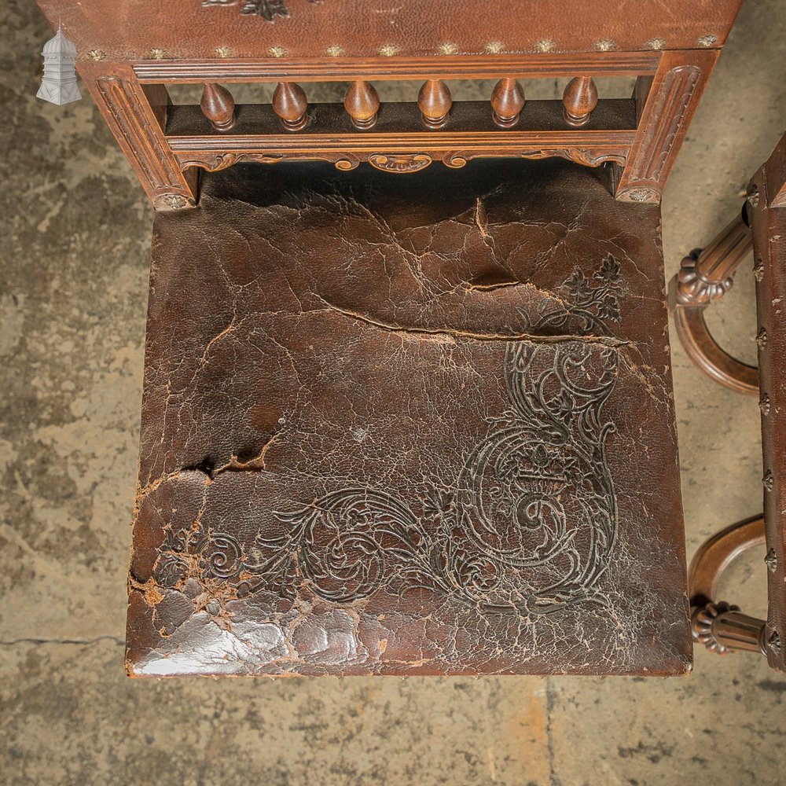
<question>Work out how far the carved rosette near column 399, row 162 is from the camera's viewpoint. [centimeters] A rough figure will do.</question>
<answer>About 104 centimeters.</answer>
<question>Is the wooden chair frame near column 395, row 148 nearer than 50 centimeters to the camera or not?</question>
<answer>No.</answer>
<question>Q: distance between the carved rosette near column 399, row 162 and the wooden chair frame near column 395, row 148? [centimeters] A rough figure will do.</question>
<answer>About 2 centimeters.</answer>
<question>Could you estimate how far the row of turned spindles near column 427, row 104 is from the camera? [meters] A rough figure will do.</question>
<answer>About 0.99 meters.</answer>
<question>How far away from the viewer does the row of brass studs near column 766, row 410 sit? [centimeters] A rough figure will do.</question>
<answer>About 103 centimeters.</answer>
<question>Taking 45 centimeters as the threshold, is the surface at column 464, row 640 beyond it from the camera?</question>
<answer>Yes.</answer>
